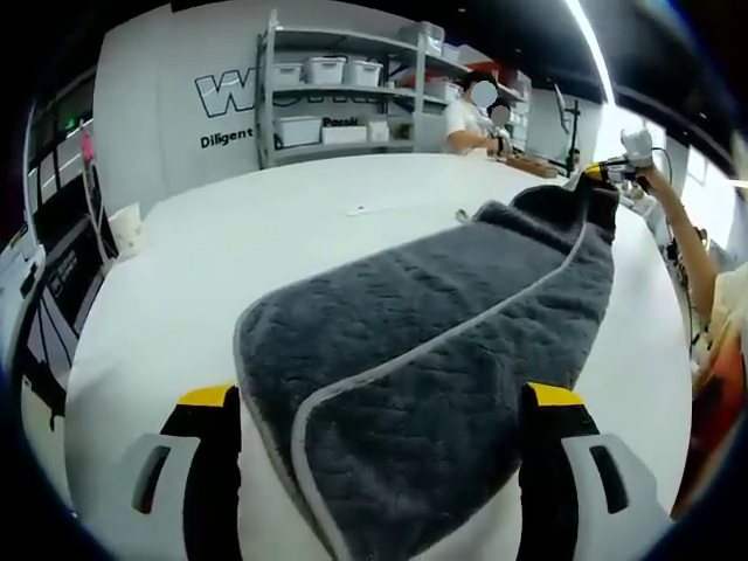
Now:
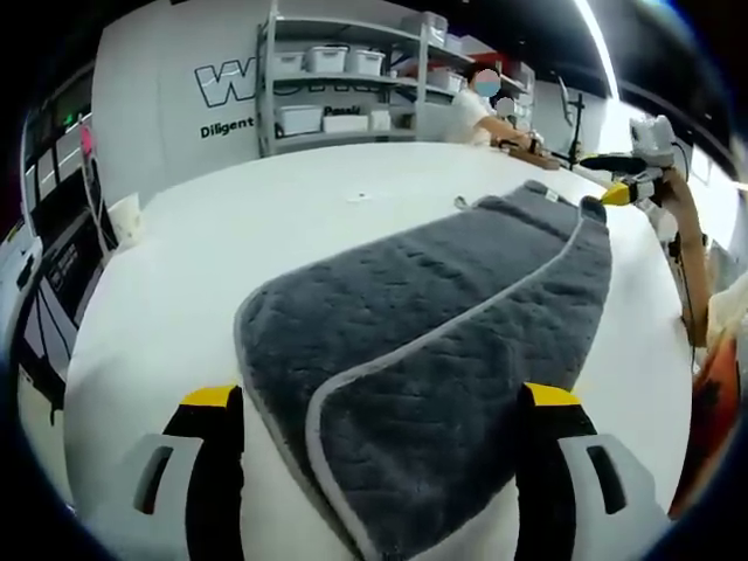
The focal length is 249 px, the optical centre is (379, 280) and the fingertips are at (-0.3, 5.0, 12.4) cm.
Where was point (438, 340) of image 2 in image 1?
[426, 355]
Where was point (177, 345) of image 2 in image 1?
[175, 352]
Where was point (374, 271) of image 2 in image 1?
[370, 285]
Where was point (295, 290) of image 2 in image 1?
[293, 302]
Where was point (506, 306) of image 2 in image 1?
[497, 322]
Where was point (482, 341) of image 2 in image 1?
[469, 357]
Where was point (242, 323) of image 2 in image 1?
[241, 333]
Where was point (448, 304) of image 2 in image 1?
[440, 318]
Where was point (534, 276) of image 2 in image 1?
[530, 290]
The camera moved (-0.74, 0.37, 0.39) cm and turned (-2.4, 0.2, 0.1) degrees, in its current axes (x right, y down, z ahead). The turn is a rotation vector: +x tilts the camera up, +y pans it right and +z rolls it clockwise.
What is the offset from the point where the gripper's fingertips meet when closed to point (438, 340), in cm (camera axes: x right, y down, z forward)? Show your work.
Match in image 1: (426, 355)
Lens distortion: small
Without the rotation = (426, 355) rotated by (2.4, -0.2, -0.1) degrees = (425, 344)
Disparity in x = 425 - 438 = -13 px
Pixels from centre = 425 - 379 = 46 px
Depth = (focal length × move right - pixels from centre × move ahead) / disparity = (249 × (-0.74) - 46 × 0.39) / (-13) = (-184.26 - 17.94) / (-13) = -202.2 / (-13) = 15.6 cm
Right of the camera ≈ 3.9 cm
Down from the camera ≈ 3.9 cm
Offset = (right, down, depth) - fingertips = (3.9, 3.9, 15.6) - (-0.3, 5.0, 12.4) = (4.2, -1.1, 3.2) cm
Is that point where the fingertips would close? no
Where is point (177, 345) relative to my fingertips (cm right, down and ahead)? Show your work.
Match in image 1: (175, 352)
Lens distortion: too large to triangulate
Estimated depth ≈ 14.6 cm
Right of the camera ≈ -16.3 cm
Down from the camera ≈ 5.2 cm
Offset = (right, down, depth) - fingertips = (-16.3, 5.2, 14.6) - (-0.3, 5.0, 12.4) = (-16.0, 0.2, 2.2) cm
Is that point where the fingertips would close? no
